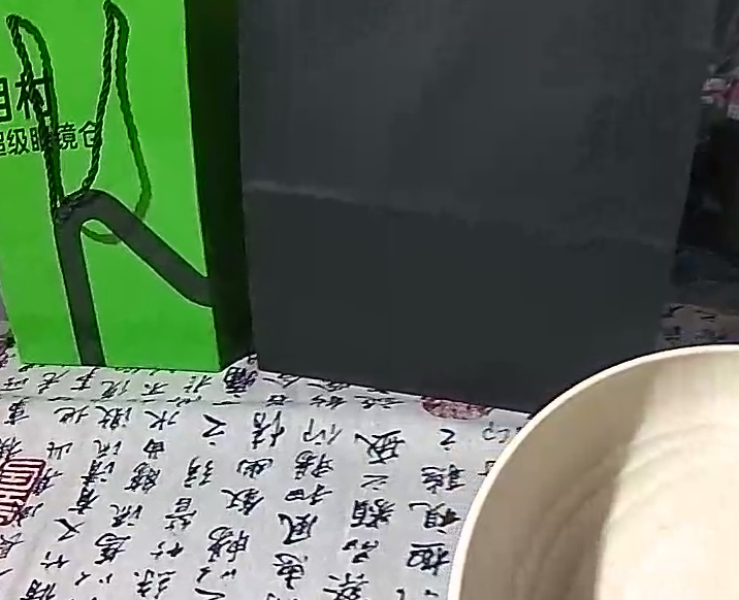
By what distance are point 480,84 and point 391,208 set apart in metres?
0.090

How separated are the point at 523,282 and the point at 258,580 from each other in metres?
0.219

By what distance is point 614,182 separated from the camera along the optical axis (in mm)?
394

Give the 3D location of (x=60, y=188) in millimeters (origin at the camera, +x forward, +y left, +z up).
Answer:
(487, 208, 81)

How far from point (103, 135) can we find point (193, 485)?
0.736 ft

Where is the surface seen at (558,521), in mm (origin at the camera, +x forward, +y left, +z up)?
(183, -47, -55)

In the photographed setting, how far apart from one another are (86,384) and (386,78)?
0.298 meters

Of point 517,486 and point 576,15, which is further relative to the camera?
point 576,15

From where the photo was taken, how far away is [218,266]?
509 millimetres

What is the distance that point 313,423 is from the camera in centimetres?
46.9

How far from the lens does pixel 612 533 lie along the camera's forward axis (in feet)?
0.613

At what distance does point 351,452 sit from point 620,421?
0.884ft

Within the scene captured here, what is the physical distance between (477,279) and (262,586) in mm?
208

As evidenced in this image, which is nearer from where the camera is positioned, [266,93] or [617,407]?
[617,407]

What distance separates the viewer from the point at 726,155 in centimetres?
182.6

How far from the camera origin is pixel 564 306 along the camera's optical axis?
435 millimetres

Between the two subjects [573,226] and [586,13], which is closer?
[586,13]

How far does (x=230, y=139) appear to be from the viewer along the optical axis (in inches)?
19.42

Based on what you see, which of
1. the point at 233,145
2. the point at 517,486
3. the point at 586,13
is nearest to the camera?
the point at 517,486

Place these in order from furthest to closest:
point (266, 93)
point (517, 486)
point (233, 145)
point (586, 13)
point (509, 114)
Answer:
point (233, 145), point (266, 93), point (509, 114), point (586, 13), point (517, 486)

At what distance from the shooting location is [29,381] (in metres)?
0.539

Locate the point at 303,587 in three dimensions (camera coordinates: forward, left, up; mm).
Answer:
(365, 35, -141)

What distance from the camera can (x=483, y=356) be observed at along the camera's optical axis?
46.6 centimetres
